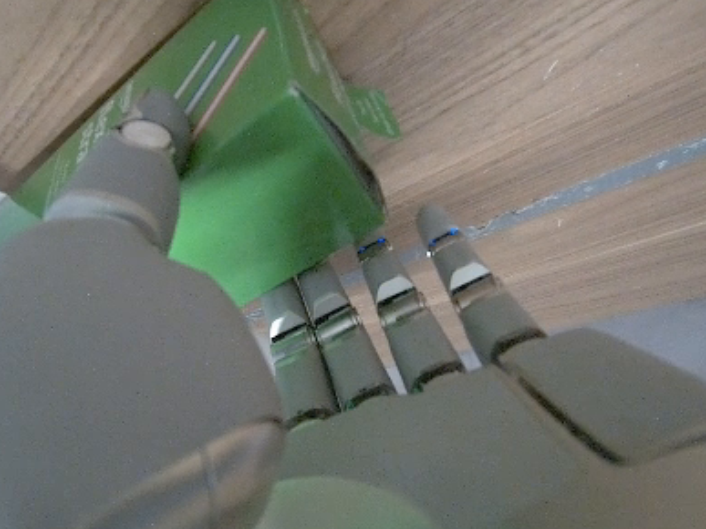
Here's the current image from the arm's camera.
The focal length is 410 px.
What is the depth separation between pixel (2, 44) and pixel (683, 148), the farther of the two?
around 94 mm

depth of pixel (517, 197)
around 274 mm

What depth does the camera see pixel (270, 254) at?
around 131 mm

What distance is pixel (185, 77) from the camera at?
around 129 mm

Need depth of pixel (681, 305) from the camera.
around 448 mm

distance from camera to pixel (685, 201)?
around 296 mm

